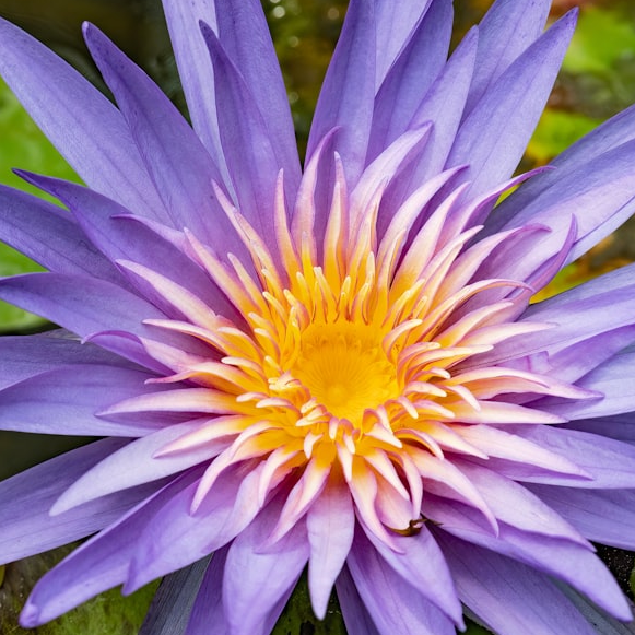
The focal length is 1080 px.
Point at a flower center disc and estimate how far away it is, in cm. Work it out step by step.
Position in the image: (345, 368)
Endpoints: (303, 332), (385, 401)
Apparent size = √((385 - 303)² + (401 - 332)²) = 107 px
Actual size ≈ 1.7 cm
Distance from the camera = focal length × actual size / apparent size = 1080 × 1.7 / 107 = 17.2 cm
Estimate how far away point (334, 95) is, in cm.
15.7
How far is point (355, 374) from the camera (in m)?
0.175
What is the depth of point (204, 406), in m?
0.149
